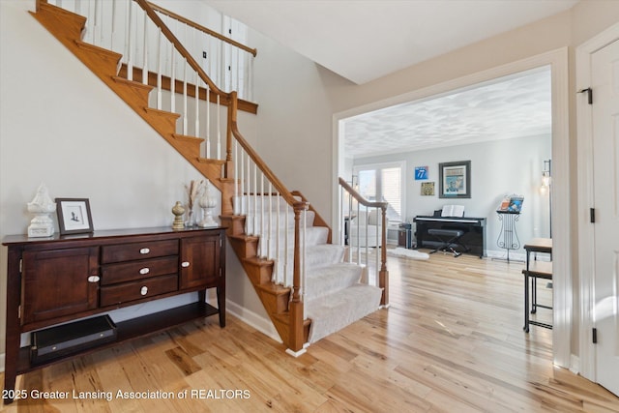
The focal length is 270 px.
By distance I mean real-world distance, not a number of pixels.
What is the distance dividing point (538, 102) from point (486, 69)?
224 cm

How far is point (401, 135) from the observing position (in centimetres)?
563

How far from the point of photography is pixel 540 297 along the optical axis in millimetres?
3328

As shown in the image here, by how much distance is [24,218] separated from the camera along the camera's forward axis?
1.94 m

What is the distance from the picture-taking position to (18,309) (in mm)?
1566

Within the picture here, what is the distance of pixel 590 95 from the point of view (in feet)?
5.79

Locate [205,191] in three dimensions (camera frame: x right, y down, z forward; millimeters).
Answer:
(-987, -147, 2576)

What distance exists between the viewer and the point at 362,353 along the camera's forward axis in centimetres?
208

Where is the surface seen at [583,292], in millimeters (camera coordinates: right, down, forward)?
(1810, 568, 1792)

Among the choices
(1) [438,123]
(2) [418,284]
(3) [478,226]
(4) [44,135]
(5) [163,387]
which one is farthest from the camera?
(3) [478,226]

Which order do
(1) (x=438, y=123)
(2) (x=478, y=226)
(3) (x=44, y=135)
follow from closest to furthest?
1. (3) (x=44, y=135)
2. (1) (x=438, y=123)
3. (2) (x=478, y=226)

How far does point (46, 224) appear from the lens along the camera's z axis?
1779 mm

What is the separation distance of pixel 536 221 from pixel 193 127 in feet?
21.1

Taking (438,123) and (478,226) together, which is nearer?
(438,123)

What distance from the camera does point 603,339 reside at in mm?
1693

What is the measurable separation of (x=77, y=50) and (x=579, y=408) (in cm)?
416

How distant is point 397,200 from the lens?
291 inches

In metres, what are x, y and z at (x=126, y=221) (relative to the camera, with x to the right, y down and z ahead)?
(-1.60, 0.14, 2.37)

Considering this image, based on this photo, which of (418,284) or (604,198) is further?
(418,284)

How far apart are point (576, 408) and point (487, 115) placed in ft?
13.3

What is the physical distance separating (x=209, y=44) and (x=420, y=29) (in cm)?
314

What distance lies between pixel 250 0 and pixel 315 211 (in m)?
2.32
